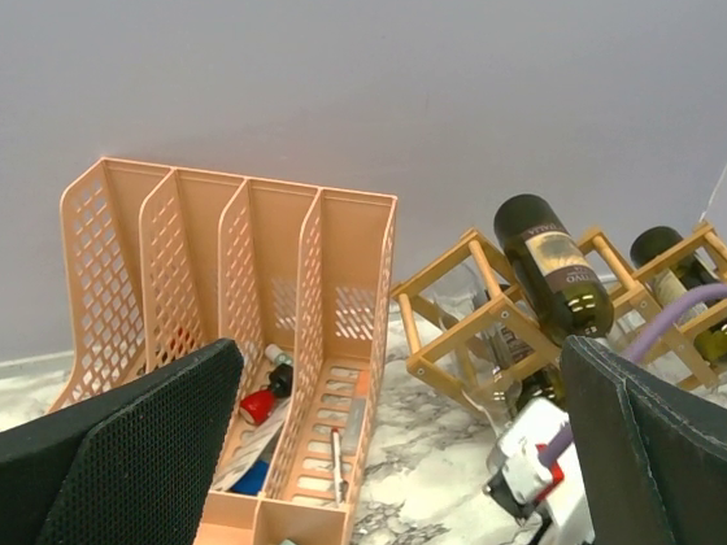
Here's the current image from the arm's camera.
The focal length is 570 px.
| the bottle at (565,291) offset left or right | right by 14.3 centimetres |
